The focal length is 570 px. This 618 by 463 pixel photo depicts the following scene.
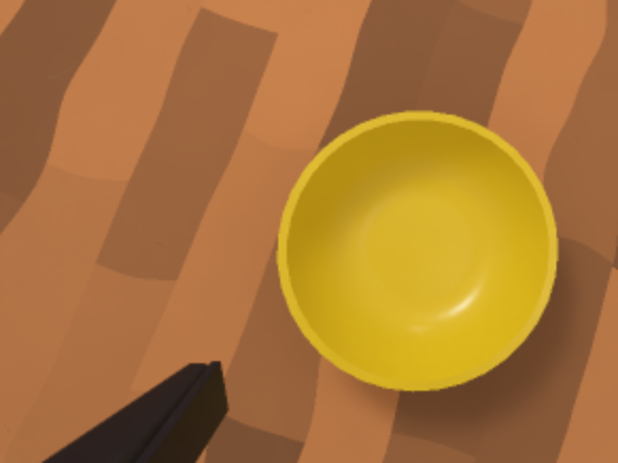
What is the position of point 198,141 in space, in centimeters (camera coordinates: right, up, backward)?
(-3.7, 3.5, -23.8)

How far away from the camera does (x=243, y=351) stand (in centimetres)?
22.9

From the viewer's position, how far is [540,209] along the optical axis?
18.6 cm

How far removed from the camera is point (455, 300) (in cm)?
21.1

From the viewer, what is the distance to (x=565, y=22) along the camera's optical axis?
0.701 feet

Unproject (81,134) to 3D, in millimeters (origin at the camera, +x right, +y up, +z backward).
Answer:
(-77, 37, -246)

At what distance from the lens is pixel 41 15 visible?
9.95 inches

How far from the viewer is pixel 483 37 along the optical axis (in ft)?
0.721

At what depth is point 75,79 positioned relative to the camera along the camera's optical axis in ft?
0.814

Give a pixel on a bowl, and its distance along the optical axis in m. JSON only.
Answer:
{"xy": [417, 251], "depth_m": 0.215}

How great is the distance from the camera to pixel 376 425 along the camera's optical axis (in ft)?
0.713
